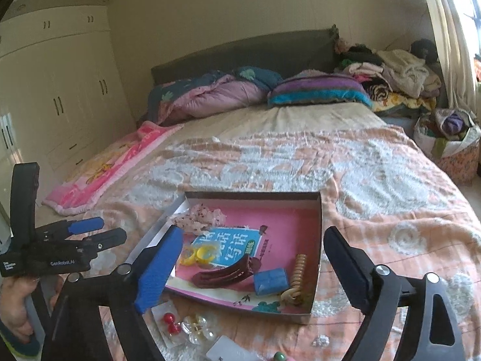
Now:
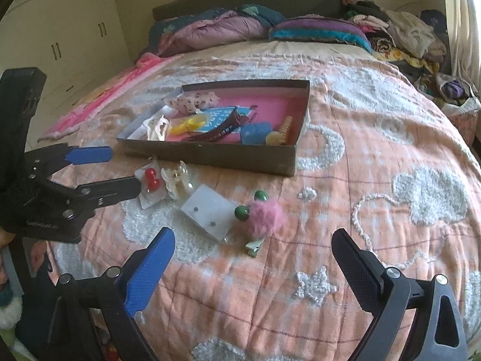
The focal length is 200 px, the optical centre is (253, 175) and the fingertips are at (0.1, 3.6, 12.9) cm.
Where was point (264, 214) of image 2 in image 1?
out of view
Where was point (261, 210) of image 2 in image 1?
out of view
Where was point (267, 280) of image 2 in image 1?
out of view
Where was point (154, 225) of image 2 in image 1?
out of view
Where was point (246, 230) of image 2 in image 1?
out of view
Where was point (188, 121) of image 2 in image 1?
[196, 253]
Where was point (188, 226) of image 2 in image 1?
out of view
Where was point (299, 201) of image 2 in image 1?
[313, 349]
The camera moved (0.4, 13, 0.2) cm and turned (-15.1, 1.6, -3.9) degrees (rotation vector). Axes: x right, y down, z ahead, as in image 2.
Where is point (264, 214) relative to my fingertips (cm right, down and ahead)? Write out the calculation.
Same point in image 1: out of view, so can't triangulate
Depth by eye ≈ 16.8 cm
Right of the camera = (x - centre x) × depth / focal length = (264 - 253) × 16.8 / 200 = 0.9 cm
Down from the camera = (y - centre y) × depth / focal length = (214 - 175) × 16.8 / 200 = 3.3 cm
Offset = (right, down, depth) - fingertips = (0.9, 3.3, 16.8) - (0.1, 3.6, 12.9) = (0.8, -0.3, 3.9) cm
Would the fingertips close on that exact spot? no
